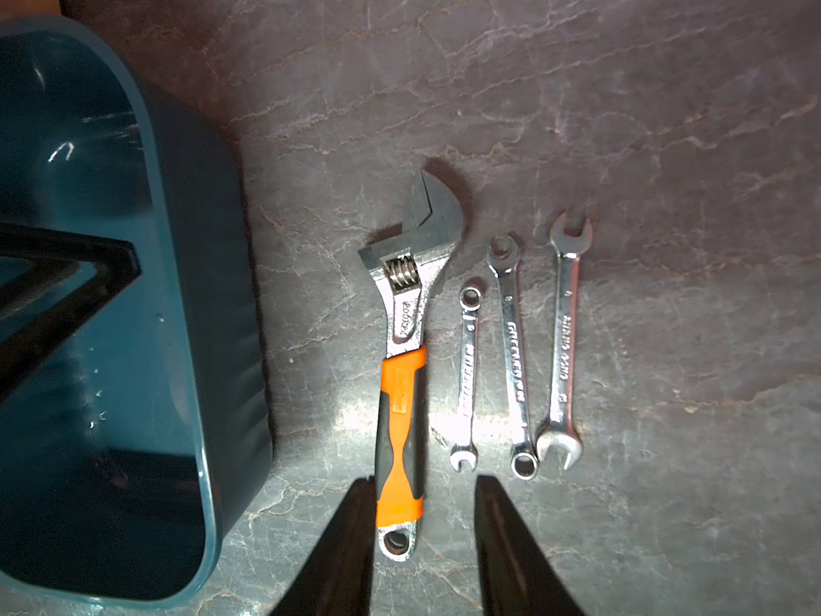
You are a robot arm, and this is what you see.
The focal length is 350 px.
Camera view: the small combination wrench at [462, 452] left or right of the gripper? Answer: Right
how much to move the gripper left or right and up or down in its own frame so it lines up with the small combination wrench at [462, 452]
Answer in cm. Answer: 2.2 cm to the right, 6.9 cm down
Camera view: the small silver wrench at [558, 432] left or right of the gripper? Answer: Right
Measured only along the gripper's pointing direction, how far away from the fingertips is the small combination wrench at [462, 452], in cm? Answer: Approx. 7.7 cm
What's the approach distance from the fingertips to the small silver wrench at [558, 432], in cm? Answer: Approx. 7.1 cm
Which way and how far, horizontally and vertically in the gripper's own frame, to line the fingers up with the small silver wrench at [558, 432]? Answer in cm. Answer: 7.0 cm to the right, 4.8 cm down
